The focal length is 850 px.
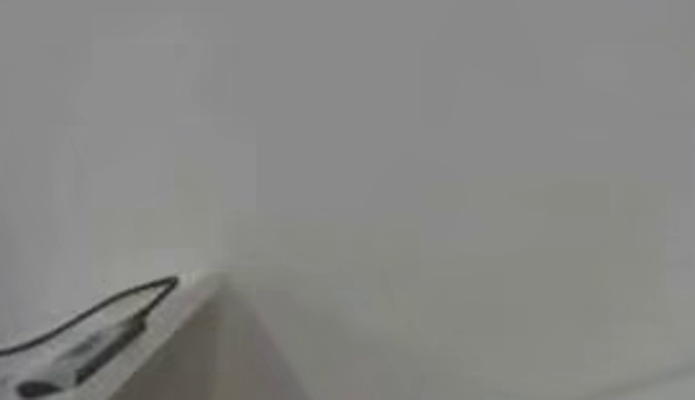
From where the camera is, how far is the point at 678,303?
0.621m

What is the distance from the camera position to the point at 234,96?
0.648 meters

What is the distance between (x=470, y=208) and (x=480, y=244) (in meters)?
0.029

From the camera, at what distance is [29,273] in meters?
0.702

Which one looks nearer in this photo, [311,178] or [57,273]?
[311,178]

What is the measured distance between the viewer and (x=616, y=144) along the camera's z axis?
608 mm

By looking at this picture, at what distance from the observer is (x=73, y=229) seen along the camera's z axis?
689 millimetres

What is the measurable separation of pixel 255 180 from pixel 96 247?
14.2 centimetres

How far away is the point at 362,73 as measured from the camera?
629 millimetres

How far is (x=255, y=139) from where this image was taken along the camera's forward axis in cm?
65.2

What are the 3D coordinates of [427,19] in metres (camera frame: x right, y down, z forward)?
(0.059, -0.128, 0.615)

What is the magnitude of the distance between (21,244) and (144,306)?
177 millimetres

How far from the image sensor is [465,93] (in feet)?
2.034

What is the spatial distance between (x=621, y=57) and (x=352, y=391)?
330 millimetres

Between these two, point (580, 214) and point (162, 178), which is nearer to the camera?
point (580, 214)

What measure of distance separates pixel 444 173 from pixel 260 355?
210 mm

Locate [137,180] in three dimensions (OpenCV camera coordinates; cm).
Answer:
(-16.0, -1.3, 67.3)

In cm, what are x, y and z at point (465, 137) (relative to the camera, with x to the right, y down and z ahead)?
(8.8, -4.6, 62.6)

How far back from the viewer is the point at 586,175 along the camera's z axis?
616mm

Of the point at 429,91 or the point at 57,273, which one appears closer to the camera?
the point at 429,91

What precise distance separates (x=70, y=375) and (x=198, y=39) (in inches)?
11.28
